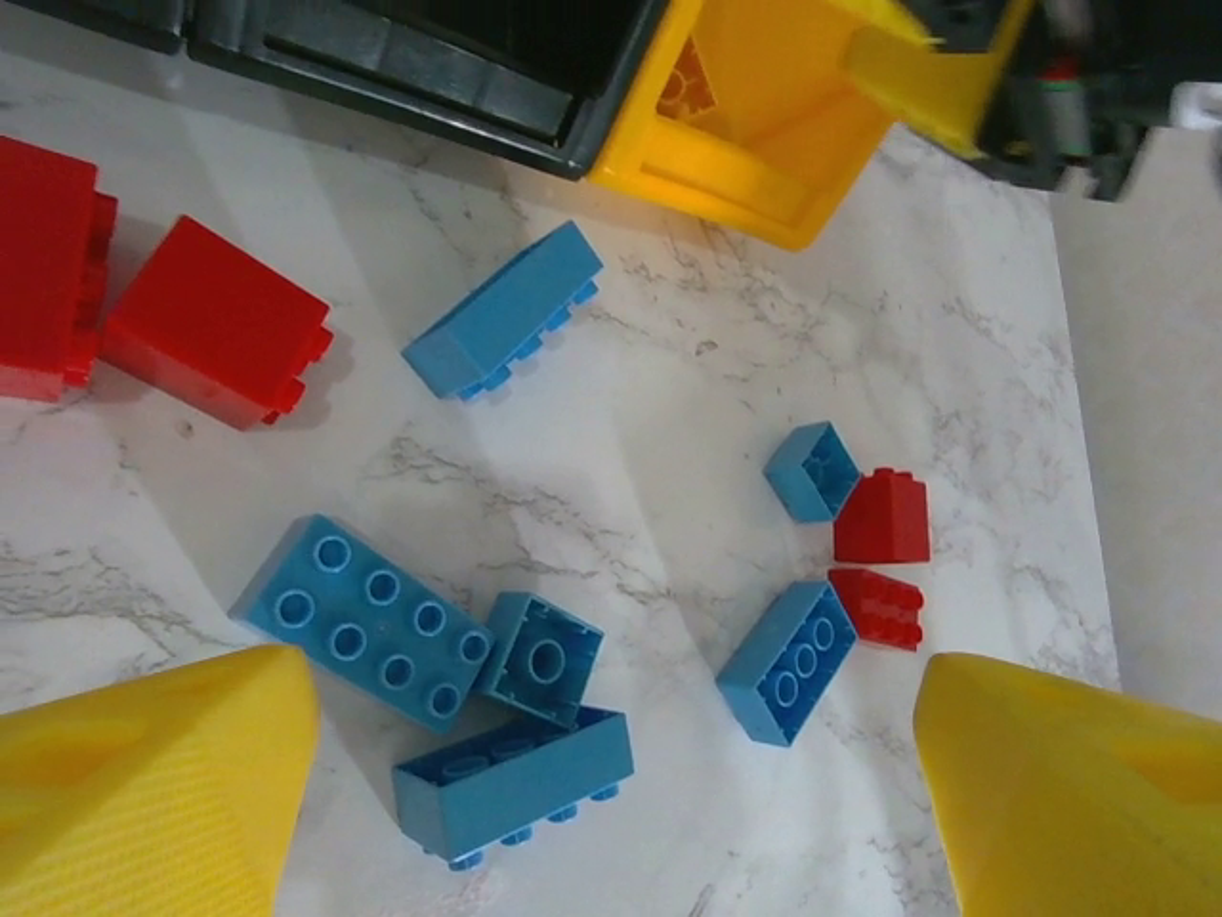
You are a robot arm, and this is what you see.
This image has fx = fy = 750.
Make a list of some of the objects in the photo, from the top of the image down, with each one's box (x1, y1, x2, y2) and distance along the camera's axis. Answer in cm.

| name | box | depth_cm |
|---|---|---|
| yellow plastic bin | [590, 0, 894, 250] | 34.6 |
| yellow plastic bin | [844, 0, 1037, 159] | 24.2 |
| black plastic bin | [189, 0, 666, 178] | 22.7 |
| red toy brick | [0, 138, 116, 401] | 15.5 |
| red toy brick | [103, 216, 332, 430] | 17.0 |
| blue toy brick | [403, 222, 601, 399] | 21.3 |
| blue toy brick | [764, 422, 861, 523] | 33.3 |
| red toy brick | [834, 468, 932, 564] | 33.9 |
| blue toy brick | [233, 516, 493, 734] | 19.0 |
| red toy brick | [829, 567, 924, 651] | 34.2 |
| blue toy brick | [716, 581, 857, 747] | 28.7 |
| blue toy brick | [475, 592, 603, 726] | 23.2 |
| blue toy brick | [393, 707, 634, 871] | 19.1 |

